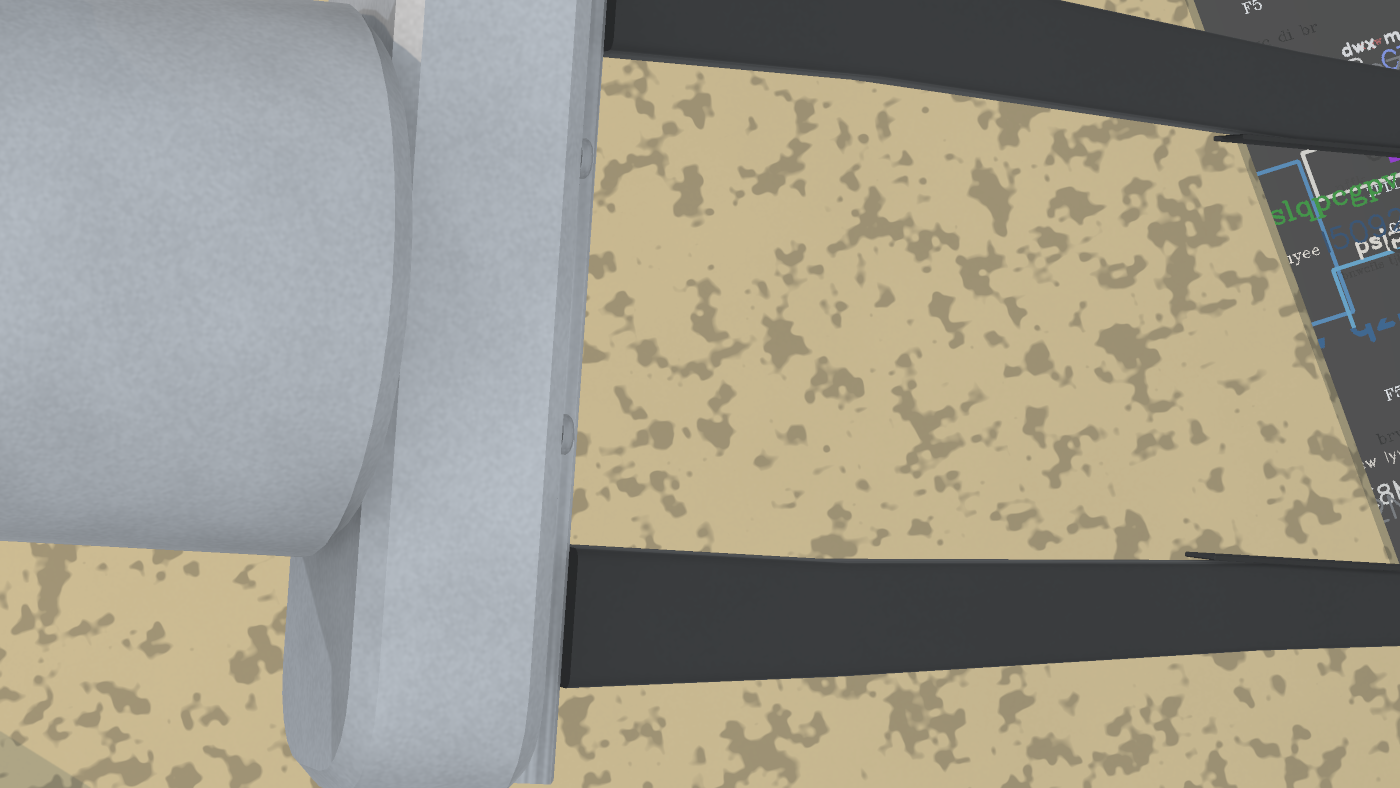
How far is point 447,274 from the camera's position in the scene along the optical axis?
0.56 m

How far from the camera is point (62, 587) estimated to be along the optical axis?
845 mm

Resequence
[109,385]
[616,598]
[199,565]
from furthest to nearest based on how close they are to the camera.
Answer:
[199,565] > [616,598] > [109,385]

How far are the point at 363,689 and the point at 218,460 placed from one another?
0.04 metres

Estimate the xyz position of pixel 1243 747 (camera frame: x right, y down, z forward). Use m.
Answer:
(0.099, 0.064, 0.840)

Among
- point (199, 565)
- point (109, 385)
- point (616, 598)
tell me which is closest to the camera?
point (109, 385)

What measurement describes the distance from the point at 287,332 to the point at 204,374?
1.1 cm

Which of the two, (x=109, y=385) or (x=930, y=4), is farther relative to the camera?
(x=930, y=4)

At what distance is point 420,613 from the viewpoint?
557 millimetres

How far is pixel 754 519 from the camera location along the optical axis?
849 mm

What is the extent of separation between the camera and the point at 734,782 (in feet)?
2.75

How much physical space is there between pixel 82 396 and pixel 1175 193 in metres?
0.37

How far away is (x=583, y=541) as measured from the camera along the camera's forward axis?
848mm

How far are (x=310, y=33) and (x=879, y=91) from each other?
1.069 feet

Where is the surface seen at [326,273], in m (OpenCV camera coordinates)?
(-0.043, -0.014, 0.537)

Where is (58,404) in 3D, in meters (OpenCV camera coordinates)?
(-0.074, 0.001, 0.531)

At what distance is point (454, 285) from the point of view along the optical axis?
0.56 meters

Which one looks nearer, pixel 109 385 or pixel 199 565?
pixel 109 385

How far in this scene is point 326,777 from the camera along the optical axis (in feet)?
1.86

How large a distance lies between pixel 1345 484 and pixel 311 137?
0.35 m

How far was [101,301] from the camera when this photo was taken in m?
0.53

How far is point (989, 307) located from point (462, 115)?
312 mm
